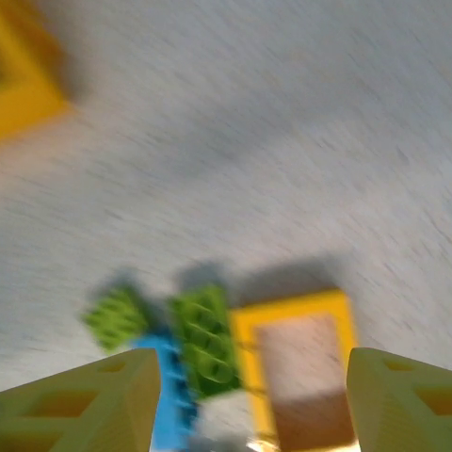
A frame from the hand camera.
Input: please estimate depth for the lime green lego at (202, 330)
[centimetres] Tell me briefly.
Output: That's 21.4 centimetres.
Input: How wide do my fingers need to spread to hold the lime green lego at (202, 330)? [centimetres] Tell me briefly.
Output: The lime green lego at (202, 330): about 3.0 centimetres.
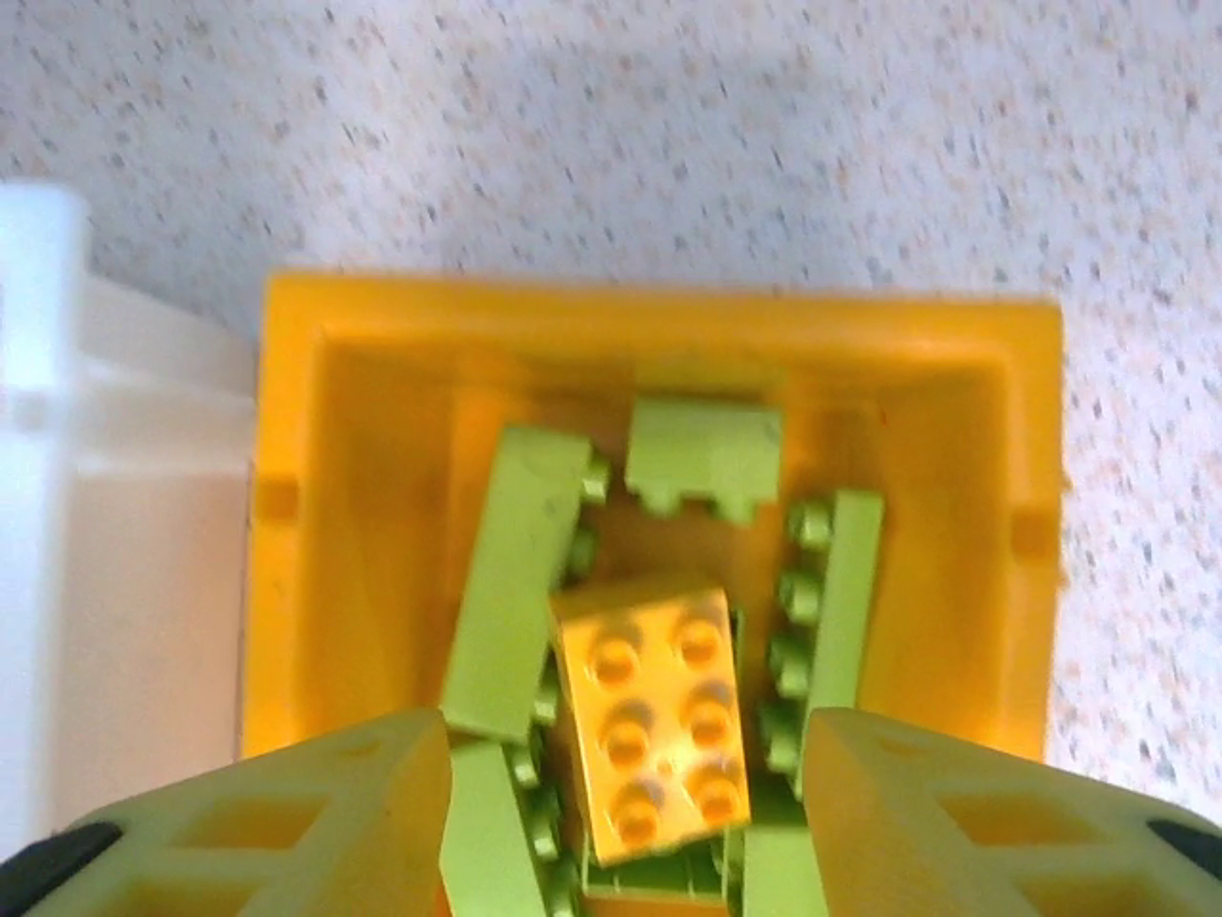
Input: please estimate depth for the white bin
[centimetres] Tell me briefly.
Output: That's 12.7 centimetres.
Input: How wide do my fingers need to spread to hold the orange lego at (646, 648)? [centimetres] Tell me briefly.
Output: The orange lego at (646, 648): about 3.2 centimetres.
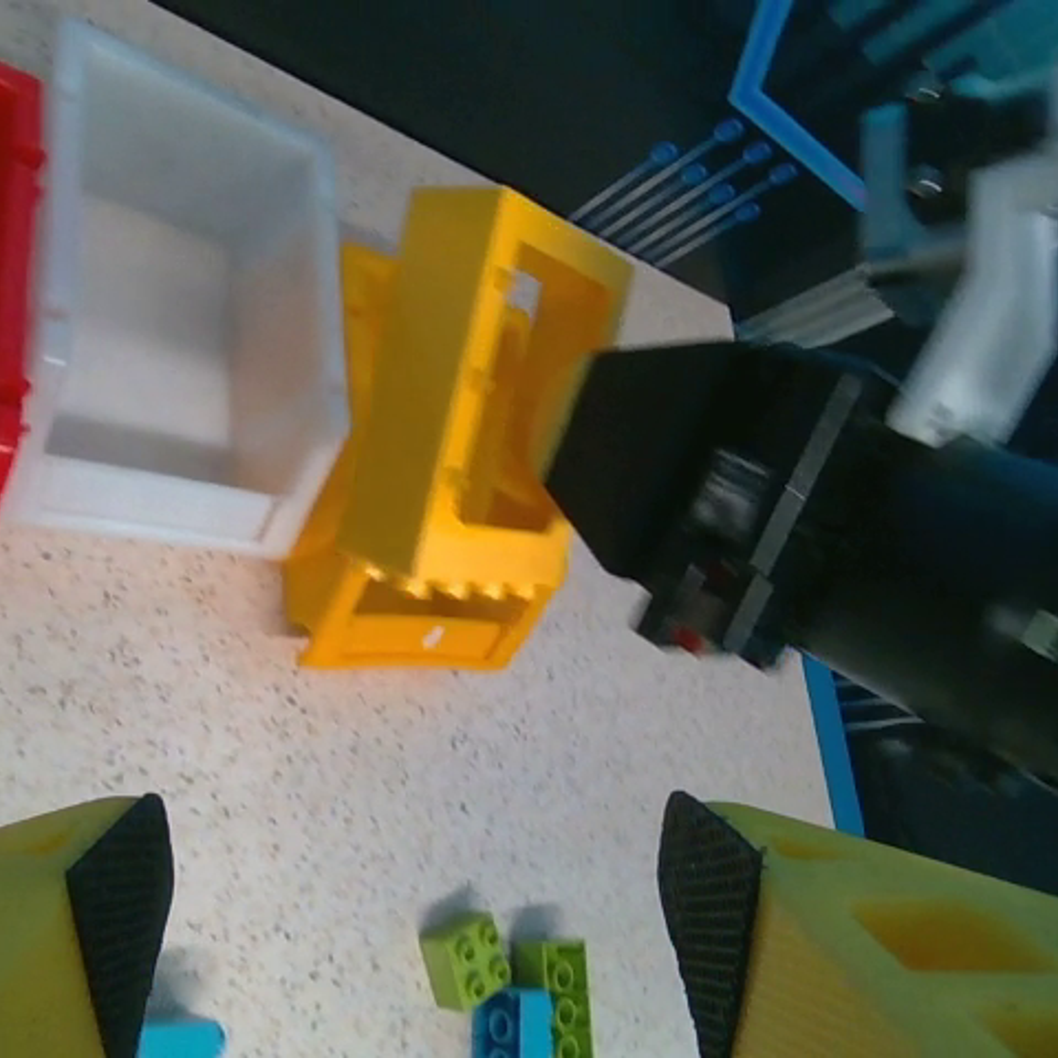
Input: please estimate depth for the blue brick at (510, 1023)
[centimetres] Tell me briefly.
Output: That's 38.3 centimetres.
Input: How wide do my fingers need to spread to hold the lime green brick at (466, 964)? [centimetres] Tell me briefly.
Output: The lime green brick at (466, 964): about 3.5 centimetres.
